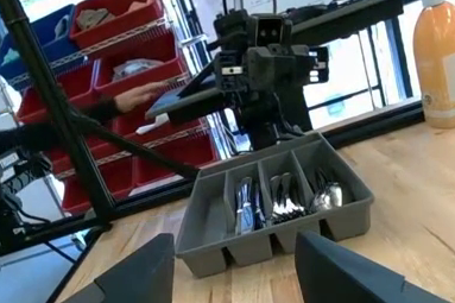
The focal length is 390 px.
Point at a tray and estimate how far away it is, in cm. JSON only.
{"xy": [313, 149], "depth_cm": 66.2}
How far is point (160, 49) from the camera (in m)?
2.454
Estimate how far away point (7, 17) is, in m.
0.678
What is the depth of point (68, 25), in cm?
232.2
